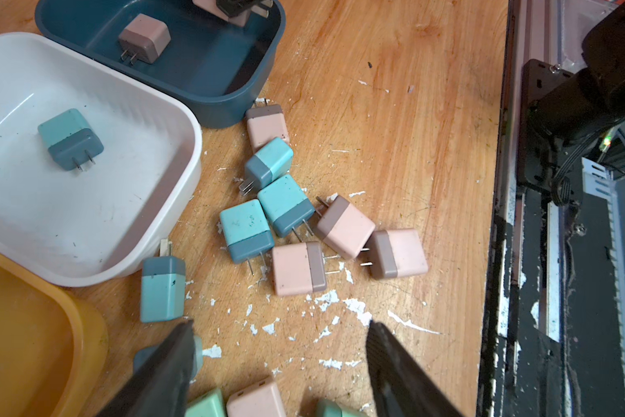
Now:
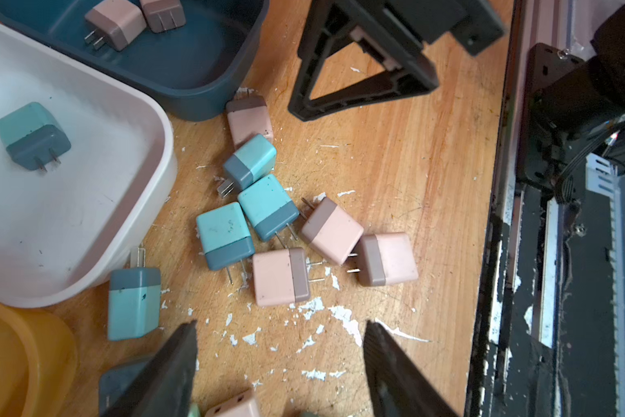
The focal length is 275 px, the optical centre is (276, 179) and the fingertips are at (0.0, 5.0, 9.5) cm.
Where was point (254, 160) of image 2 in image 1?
[273, 160]
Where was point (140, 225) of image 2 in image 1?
[170, 218]
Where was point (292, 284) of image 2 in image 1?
[309, 274]
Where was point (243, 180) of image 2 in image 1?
[263, 178]
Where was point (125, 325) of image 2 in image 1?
[157, 309]
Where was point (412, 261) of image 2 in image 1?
[422, 255]
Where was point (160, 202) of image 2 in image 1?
[186, 199]
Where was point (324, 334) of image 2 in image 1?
[339, 325]
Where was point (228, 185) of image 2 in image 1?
[249, 184]
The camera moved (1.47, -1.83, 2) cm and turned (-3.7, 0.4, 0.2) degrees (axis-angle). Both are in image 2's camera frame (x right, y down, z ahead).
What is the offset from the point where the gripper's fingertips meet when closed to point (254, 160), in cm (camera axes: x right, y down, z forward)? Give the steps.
In image 1: (273, 160)
Lens distortion: small
With the camera's turn undone = (273, 160) rotated by (3.7, -0.4, -0.2) degrees = (271, 142)
Disparity in y = 142 - 160 = -18 px
Pixels from centre = 142 - 179 = -37 px
Depth = (focal length · move down - pixels from centre · move ahead) / disparity = (275 · (-1.83) - (-37) · 2) / (-18) = (-503.25 - (-74)) / (-18) = -429.25 / (-18) = 23.8 cm
Right of the camera = (x - centre x) · depth / focal length = (254 - 276) · 23.8 / 275 = -1.9 cm
Down from the camera = (y - centre y) · depth / focal length = (160 - 179) · 23.8 / 275 = -1.6 cm
From the fingertips = (right, down, depth) - fingertips = (-1.9, -1.6, 23.8) - (0.0, 5.0, 9.5) = (-1.9, -6.6, 14.3) cm
Is that point where the fingertips would close? no
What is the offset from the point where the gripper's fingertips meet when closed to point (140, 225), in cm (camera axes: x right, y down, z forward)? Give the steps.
In image 1: (170, 218)
Lens distortion: small
With the camera's turn undone = (170, 218) rotated by (3.7, -0.4, -0.2) degrees = (169, 200)
Disparity in x = 169 - 140 = 29 px
Pixels from centre = 169 - 276 = -107 px
Depth = (focal length · move right - pixels from centre · move ahead) / disparity = (275 · 1.47 - (-107) · 2) / 29 = (404.25 - (-214)) / 29 = 618.25 / 29 = 21.3 cm
Right of the camera ≈ -10.6 cm
Down from the camera ≈ 3.4 cm
From the fingertips = (right, down, depth) - fingertips = (-10.6, 3.4, 21.3) - (0.0, 5.0, 9.5) = (-10.6, -1.6, 11.8) cm
Is that point where the fingertips would close? no
